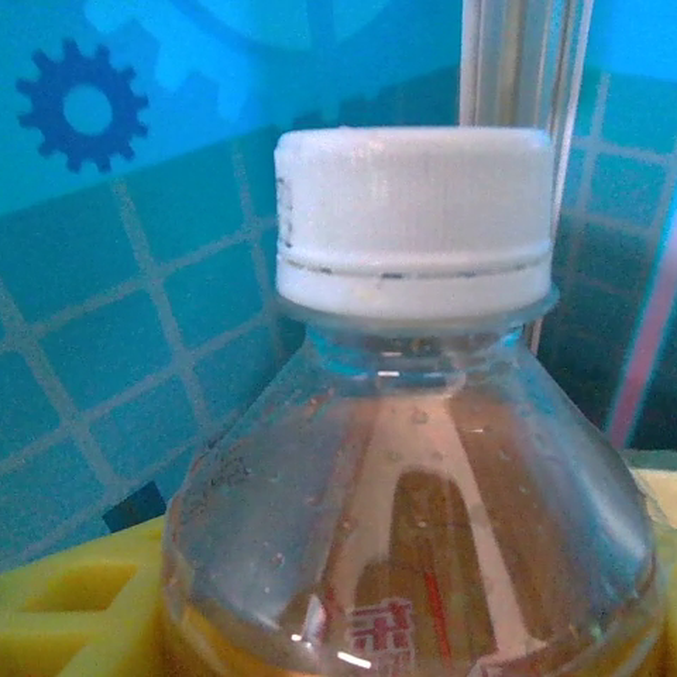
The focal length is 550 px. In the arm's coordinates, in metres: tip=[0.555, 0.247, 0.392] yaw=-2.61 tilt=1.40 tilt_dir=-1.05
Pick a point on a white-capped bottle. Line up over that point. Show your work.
White-capped bottle: at (411, 466)
Spot straight below the gripper: (405, 539)
Gap right in the image ≈ 0.001 m
Gap up in the image ≈ -0.012 m, after correcting for the viewing angle (in raw pixels, the point is above the landing spot)
Image right, in the arm's axes = (cos(yaw), sin(yaw)) = (cos(-2.61), sin(-2.61)) = (-0.862, -0.507)
Image up, in the arm's axes = (-sin(yaw), cos(yaw)) = (0.507, -0.862)
Move = gap right × image right + gap up × image up = 0.001 × (-0.862, -0.507) + (-0.012) × (0.507, -0.862) = (-0.007, 0.010) m
Goal = tip + move = (0.555, 0.247) + (-0.007, 0.010) = (0.548, 0.257) m
Distance to move = √((-0.007)² + 0.010²) = 0.012 m
Lined up before the move (within 0.02 m)? 0.012 < 0.02, so yes
